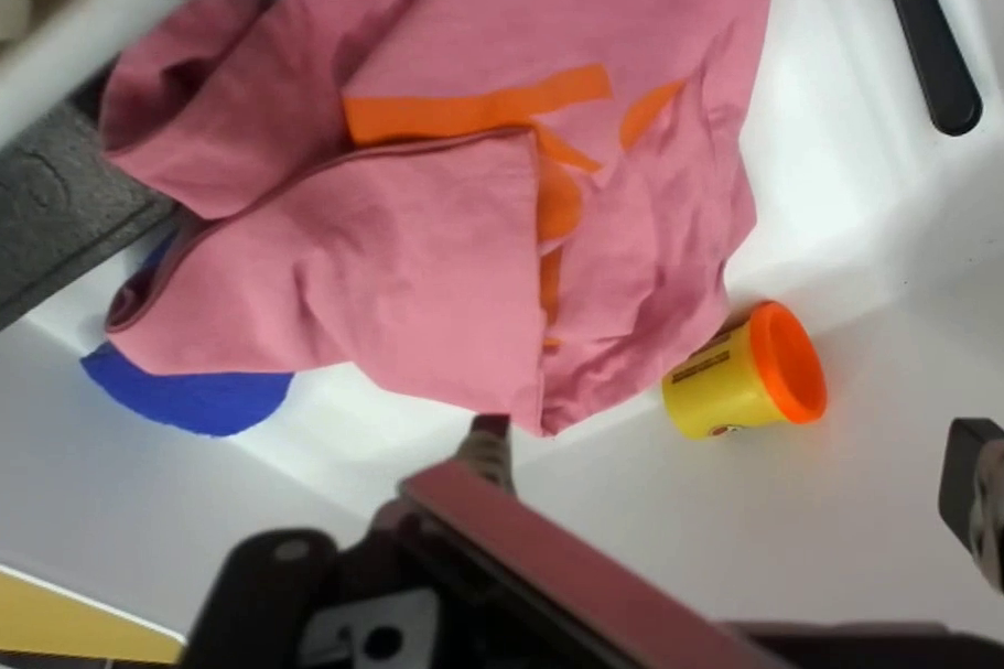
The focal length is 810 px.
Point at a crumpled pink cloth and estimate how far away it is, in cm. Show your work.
Pixel: (398, 272)
Endpoints: (142, 183), (748, 183)
Span in the image = 748 - 142 = 606 px
Real span: about 18.9 cm
Depth = focal length * real span / span in the image = 810 * 18.9 / 606 = 25.3 cm
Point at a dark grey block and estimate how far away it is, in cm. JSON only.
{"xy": [2, 234], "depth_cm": 25.5}
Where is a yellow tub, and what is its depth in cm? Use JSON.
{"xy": [721, 392], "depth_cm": 33.2}
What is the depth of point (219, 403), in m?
0.328
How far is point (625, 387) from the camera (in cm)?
34.3
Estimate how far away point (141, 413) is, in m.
0.334
